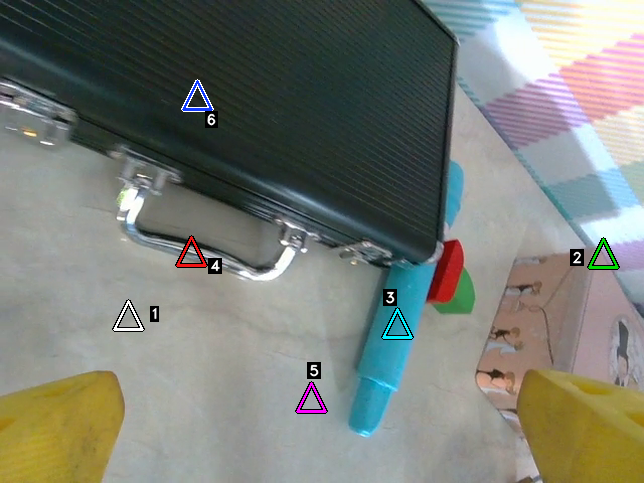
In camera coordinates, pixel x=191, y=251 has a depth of 9.0 inches.
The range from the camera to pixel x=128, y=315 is 8.3 inches.
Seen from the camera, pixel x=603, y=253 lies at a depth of 26.0 inches.
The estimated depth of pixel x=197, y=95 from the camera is 7.2 inches.
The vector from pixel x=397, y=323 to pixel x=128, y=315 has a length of 7.1 inches.
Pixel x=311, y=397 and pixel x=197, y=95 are 8.0 inches apart.
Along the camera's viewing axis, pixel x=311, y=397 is 10.7 inches out.
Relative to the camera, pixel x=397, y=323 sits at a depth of 11.5 inches.
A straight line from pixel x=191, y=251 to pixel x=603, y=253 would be 27.8 inches long.
